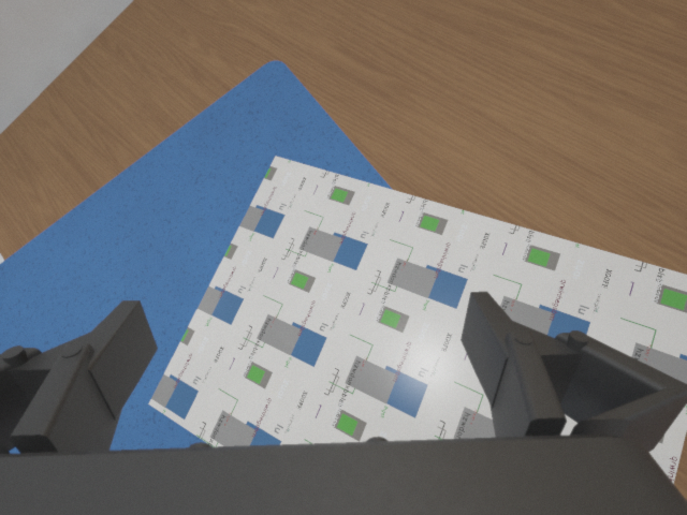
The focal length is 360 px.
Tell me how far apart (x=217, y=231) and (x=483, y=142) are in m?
0.212

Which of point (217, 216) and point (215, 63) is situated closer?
point (217, 216)

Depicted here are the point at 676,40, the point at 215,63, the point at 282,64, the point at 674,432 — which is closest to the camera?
the point at 674,432

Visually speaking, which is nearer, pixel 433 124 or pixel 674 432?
pixel 674 432

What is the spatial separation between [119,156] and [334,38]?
0.745 ft

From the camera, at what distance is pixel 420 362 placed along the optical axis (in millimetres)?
223

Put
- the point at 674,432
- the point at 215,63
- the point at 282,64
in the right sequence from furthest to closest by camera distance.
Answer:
1. the point at 215,63
2. the point at 282,64
3. the point at 674,432

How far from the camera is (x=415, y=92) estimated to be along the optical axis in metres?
0.281

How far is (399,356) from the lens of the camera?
227mm

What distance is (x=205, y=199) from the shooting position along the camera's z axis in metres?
0.302

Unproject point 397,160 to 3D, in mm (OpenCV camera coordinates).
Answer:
(40, -72, 268)

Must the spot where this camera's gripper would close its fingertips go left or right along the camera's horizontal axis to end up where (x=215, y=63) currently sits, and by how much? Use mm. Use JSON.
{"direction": "left", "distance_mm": 111}

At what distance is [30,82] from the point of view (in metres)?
0.420

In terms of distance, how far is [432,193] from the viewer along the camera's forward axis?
254 mm

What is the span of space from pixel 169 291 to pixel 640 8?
1.323 feet

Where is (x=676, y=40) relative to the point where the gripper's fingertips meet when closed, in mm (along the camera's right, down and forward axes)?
(236, -168, 119)

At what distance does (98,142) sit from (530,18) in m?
0.398

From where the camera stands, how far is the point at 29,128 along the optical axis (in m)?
0.388

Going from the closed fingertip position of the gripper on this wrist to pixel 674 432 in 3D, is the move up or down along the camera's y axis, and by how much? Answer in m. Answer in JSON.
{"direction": "down", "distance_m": 0.067}

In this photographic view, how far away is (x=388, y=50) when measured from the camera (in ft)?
0.984

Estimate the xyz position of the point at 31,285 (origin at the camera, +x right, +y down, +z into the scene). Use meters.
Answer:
(-0.277, 0.025, 0.321)

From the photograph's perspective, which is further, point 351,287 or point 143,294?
point 143,294

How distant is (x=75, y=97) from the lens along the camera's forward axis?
0.384m

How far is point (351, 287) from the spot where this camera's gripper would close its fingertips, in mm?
126

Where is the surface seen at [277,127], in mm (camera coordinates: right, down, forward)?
(-56, -110, 305)

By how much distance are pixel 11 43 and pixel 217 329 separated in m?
0.408

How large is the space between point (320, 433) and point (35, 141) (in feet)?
1.363
